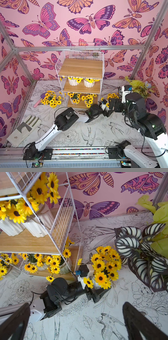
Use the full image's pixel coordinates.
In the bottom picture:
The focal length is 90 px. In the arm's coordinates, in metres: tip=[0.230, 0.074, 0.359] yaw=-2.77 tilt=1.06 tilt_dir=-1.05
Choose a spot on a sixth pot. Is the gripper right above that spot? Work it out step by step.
Sixth pot: pixel (103, 272)
Where the gripper would land: (99, 317)
Error right in the image ≈ 0.037 m
Error up in the image ≈ 0.105 m
Image right, in the arm's axes = (cos(yaw), sin(yaw)) = (cos(-2.77), sin(-2.77)) = (-0.932, -0.363)
Image up, in the arm's axes = (-sin(yaw), cos(yaw)) = (0.363, -0.932)
Move = error right · image right + error up · image up = 0.037 · (-0.932, -0.363) + 0.105 · (0.363, -0.932) = (0.004, -0.111) m
Target = tip + move = (0.230, 0.074) + (0.004, -0.111) = (0.234, -0.037) m
Distance to move = √(0.004² + (-0.111)²) = 0.111 m
Lined up (within 0.02 m)? 0.111 ≥ 0.02, so no
